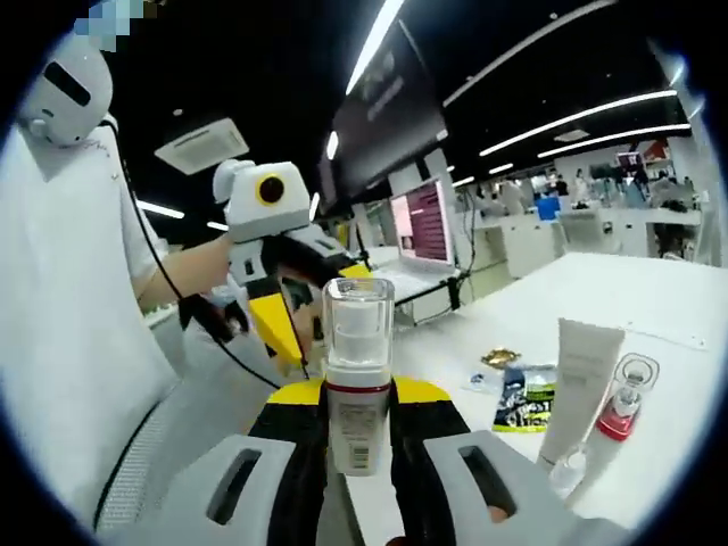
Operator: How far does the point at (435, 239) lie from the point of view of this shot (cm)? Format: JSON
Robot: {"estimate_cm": 63.1}
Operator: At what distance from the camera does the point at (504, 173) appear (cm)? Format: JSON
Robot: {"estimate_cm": 437.6}
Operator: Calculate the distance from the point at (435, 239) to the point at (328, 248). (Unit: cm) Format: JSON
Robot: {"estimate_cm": 49.9}
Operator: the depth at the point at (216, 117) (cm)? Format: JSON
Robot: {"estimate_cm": 184.8}
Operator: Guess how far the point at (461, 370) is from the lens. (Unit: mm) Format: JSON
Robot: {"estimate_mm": 403}
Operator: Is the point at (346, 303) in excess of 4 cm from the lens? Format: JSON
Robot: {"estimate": true}
